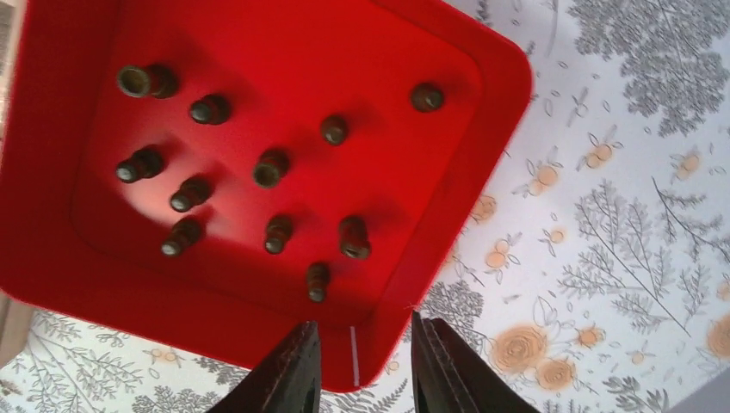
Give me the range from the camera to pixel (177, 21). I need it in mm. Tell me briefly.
About 177 mm.

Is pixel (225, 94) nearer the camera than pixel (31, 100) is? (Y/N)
N.

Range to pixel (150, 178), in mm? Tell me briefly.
The camera is 199 mm from pixel (150, 178).

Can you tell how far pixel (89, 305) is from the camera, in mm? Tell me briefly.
Maybe 171 mm.

